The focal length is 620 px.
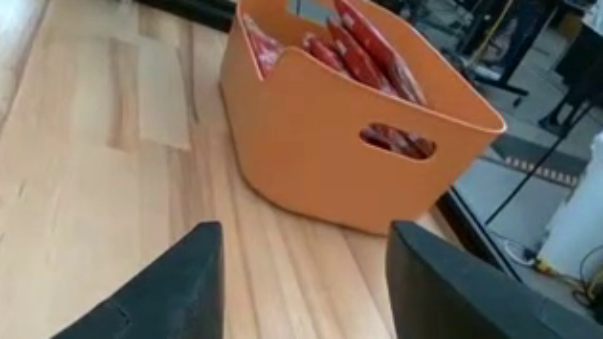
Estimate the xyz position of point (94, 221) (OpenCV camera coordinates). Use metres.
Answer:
(-0.122, 0.030, 0.358)

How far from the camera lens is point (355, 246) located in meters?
0.474

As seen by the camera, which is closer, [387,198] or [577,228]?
[387,198]

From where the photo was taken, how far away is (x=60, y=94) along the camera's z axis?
0.455 meters

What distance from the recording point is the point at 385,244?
0.495 m

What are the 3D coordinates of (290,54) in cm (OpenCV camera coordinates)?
(-0.8, -7.7, 41.2)

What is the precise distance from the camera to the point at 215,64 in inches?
25.68

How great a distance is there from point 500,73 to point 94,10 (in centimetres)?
480.6

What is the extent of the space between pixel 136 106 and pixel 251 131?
10.7 cm

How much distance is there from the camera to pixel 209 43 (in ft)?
2.277

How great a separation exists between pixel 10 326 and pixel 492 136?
0.332 m

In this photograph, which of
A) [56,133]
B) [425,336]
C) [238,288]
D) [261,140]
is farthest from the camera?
[261,140]

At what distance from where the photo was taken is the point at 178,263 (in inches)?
3.40

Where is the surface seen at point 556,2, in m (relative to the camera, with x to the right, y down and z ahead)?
(1.899, -1.252, 4.727)

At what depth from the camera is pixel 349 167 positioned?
17.34 inches

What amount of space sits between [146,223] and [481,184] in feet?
10.467

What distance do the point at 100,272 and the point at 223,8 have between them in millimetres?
525

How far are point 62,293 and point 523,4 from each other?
5.076 m

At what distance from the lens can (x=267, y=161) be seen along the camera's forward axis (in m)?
0.449

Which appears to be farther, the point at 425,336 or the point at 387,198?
the point at 387,198

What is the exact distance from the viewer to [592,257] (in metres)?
2.739

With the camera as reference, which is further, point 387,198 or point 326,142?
point 387,198

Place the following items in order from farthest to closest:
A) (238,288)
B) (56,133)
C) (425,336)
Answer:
(56,133), (238,288), (425,336)
